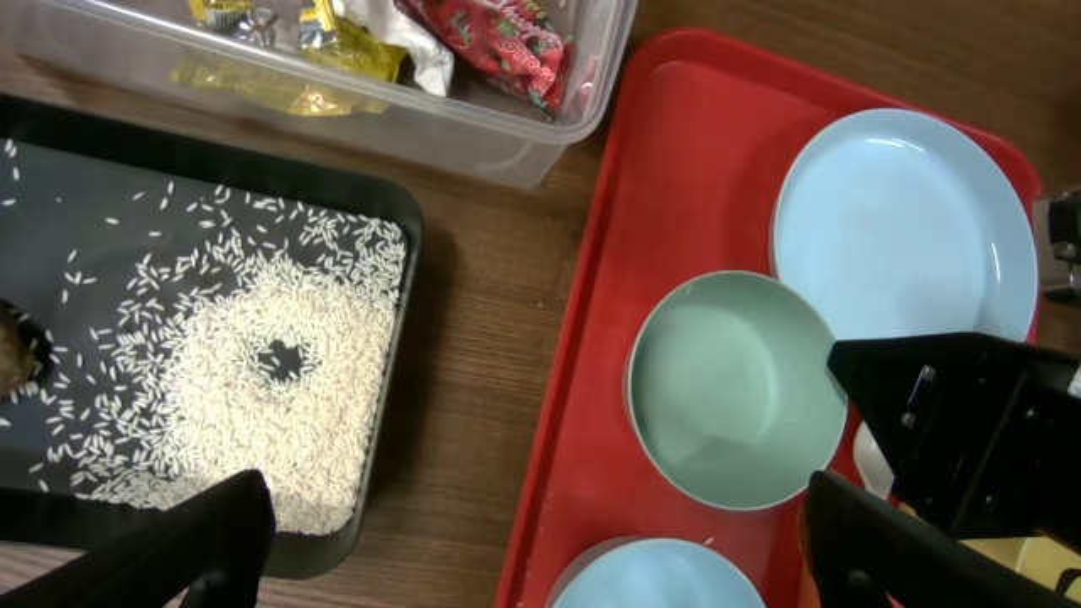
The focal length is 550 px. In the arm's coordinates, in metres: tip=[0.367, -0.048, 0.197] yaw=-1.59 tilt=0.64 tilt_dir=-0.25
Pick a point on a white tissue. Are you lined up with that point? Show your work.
White tissue: at (407, 31)
Where the gripper would land if lowered vertically: (475, 428)
Offset right in the image ≈ -0.042 m
Offset up in the image ≈ 0.203 m
Image right, in the arm's axes = (cos(yaw), sin(yaw)) = (cos(-1.59), sin(-1.59)) = (-0.019, -1.000)
Image up, in the arm's axes = (-sin(yaw), cos(yaw)) = (1.000, -0.019)
Move = offset right × image right + offset up × image up = -0.042 × (-0.019, -1.000) + 0.203 × (1.000, -0.019) = (0.204, 0.038) m
Target = tip + move = (0.367, -0.048) + (0.204, 0.038) = (0.571, -0.010) m
Distance to move = √(0.204² + 0.038²) = 0.208 m
Lined up (within 0.02 m)? 0.208 ≥ 0.02, so no
